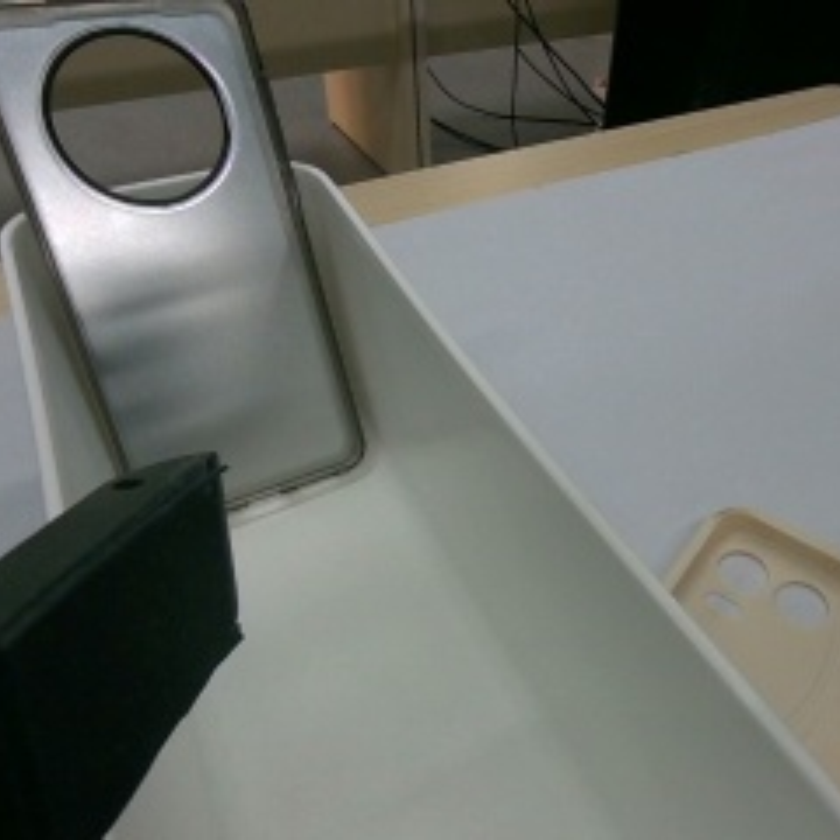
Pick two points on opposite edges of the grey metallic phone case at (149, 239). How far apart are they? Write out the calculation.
True span: about 7.7 cm
Edge pixels: (55, 267), (297, 196)
Span in pixels = sqrt((297 - 55)^2 + (267 - 196)^2) = 252 px
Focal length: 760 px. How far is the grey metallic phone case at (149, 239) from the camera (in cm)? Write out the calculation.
Distance from the camera = focal length * true span / span in pixels = 760 * 7.7 / 252 = 23.2 cm
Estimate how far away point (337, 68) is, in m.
1.598
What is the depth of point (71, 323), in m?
0.235
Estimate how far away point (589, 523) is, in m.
0.154
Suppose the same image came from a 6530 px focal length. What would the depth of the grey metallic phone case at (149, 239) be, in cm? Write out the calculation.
Distance from the camera = focal length * true span / span in pixels = 6530 * 7.7 / 252 = 199.5 cm
